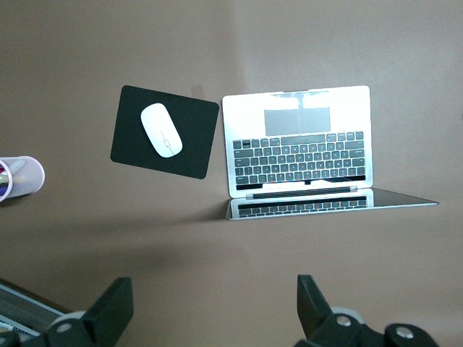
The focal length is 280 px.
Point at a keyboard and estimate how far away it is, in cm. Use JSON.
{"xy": [320, 155], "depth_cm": 58.2}
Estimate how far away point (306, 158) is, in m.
0.583
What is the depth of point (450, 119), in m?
0.580
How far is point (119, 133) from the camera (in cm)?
58.7
